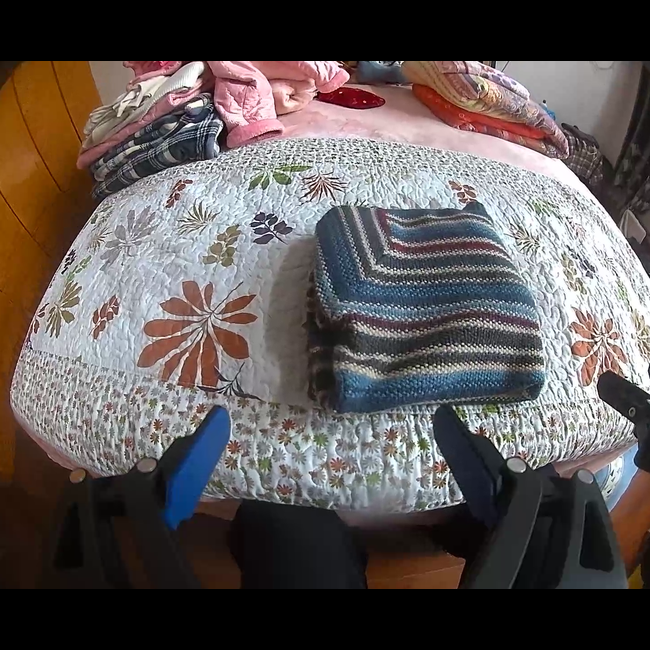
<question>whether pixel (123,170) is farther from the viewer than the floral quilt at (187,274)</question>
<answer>yes</answer>
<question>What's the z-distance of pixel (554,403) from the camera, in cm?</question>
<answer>24.1cm</answer>
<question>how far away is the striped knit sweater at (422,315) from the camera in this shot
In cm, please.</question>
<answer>26.1cm</answer>
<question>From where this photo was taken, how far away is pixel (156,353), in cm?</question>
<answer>31.2cm</answer>
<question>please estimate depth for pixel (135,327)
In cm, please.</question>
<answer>33.2cm</answer>
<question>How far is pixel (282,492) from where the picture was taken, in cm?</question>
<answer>22.6cm</answer>
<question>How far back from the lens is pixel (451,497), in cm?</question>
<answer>21.5cm</answer>
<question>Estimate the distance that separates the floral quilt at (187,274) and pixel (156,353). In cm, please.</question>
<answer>12.8cm</answer>
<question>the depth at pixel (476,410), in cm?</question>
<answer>25.4cm</answer>
